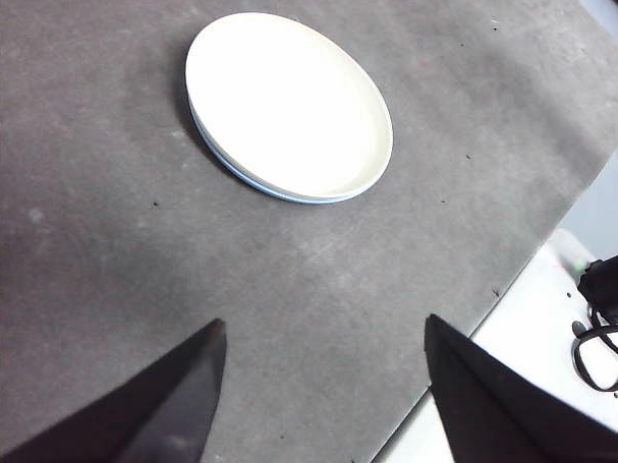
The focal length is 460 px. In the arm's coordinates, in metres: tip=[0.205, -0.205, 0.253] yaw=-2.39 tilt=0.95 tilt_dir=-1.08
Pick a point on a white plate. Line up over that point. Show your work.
White plate: pixel (289, 111)
Spot straight below the gripper: (208, 434)
Offset right in the image: about 0.038 m
Offset up in the image: about 0.288 m
Image right, in the arm's axes = (cos(yaw), sin(yaw)) = (cos(-2.39), sin(-2.39)) = (-0.731, -0.683)
Image up, in the arm's axes = (-sin(yaw), cos(yaw)) = (0.683, -0.731)
Move = offset right * image right + offset up * image up = 0.038 * (-0.731, -0.683) + 0.288 * (0.683, -0.731) = (0.169, -0.236) m
Target = tip + move = (0.205, -0.205) + (0.169, -0.236) = (0.374, -0.441) m
Distance to move = sqrt(0.169^2 + (-0.236)^2) = 0.290 m
Already lined up (within 0.02 m)? 0.290 >= 0.02, so no
